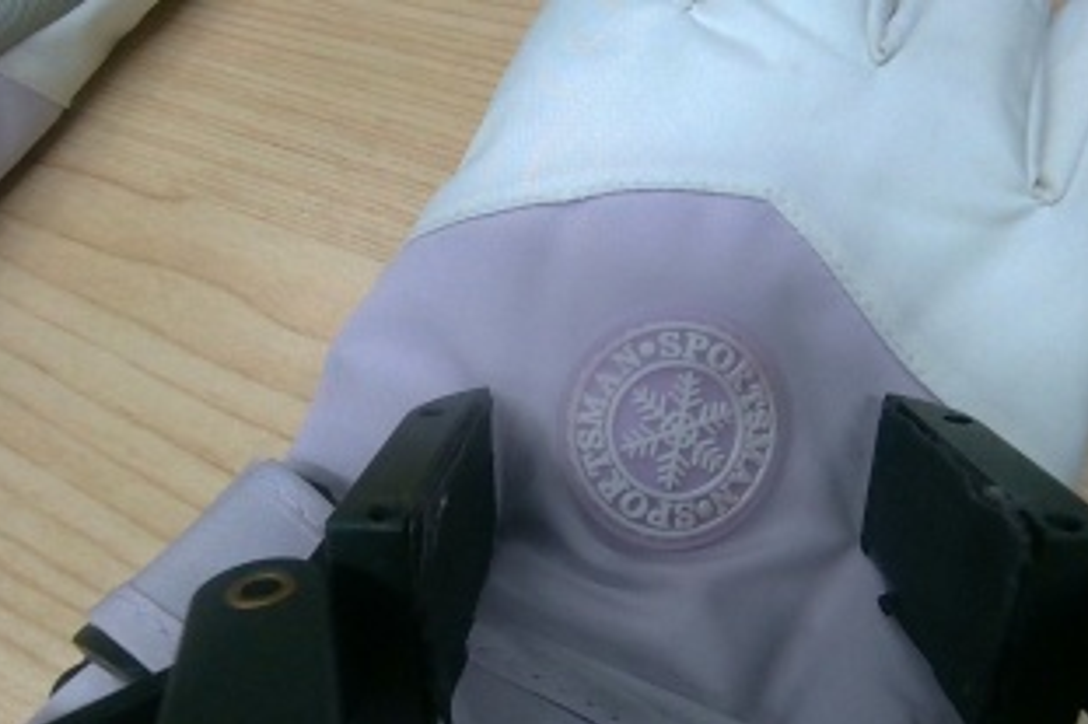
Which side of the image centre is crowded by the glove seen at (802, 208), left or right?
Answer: Right
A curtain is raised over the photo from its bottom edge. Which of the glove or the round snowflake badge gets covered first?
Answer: The round snowflake badge
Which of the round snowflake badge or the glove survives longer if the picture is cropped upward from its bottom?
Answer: The glove
